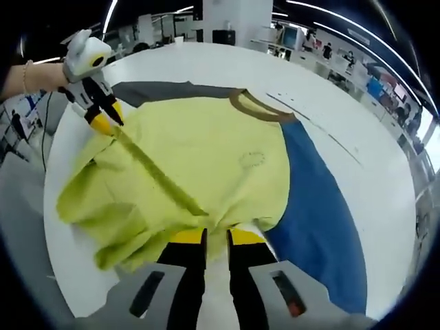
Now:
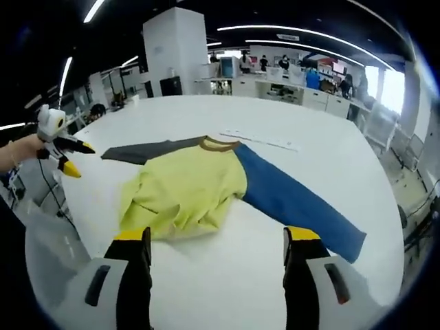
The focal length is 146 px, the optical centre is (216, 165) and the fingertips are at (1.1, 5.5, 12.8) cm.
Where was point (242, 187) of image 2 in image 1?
[276, 210]
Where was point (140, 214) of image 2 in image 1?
[95, 188]
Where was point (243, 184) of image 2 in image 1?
[279, 202]
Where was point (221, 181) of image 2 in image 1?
[245, 176]
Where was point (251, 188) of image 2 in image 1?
[290, 212]
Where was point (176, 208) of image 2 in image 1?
[129, 208]
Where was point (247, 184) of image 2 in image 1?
[287, 202]
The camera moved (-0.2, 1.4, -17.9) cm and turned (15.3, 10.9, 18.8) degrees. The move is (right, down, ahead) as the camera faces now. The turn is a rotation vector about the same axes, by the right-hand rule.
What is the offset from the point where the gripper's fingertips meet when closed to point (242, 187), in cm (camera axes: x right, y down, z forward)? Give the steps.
Match in image 1: (276, 210)
Lens distortion: small
Corrected for the turn = (276, 210) rotated by (-15.3, -10.9, -18.8) degrees = (268, 233)
Parallax in y = 233 − 187 = 46 px
Pixels from centre = 233 − 165 = 68 px
Depth = (focal length × move down − pixels from centre × move ahead) ÷ parallax = (146 × 1.4 − 68 × (-17.9)) ÷ 46 = (204.4 − (-1217.2)) ÷ 46 = 1421.6 ÷ 46 = 30.9 cm
Right of the camera = (x − centre x) × depth ÷ focal length = (242 − 216) × 30.9 ÷ 146 = 5.5 cm
Down from the camera = (y − centre y) × depth ÷ focal length = (187 − 165) × 30.9 ÷ 146 = 4.7 cm
Offset = (right, down, depth) − fingertips = (5.5, 4.7, 30.9) − (1.1, 5.5, 12.8) = (4.4, -0.8, 18.1) cm
Between the fingers? no
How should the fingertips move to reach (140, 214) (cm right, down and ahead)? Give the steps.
Match in image 1: (95, 188)
Lens distortion: too large to triangulate
Estimated depth ≈ 28.0 cm
Right of the camera ≈ -17.0 cm
Down from the camera ≈ 11.0 cm
Offset = (right, down, depth) − fingertips = (-17.0, 11.0, 28.0) − (1.1, 5.5, 12.8) = (-18.1, 5.5, 15.2) cm
Between the fingers? no
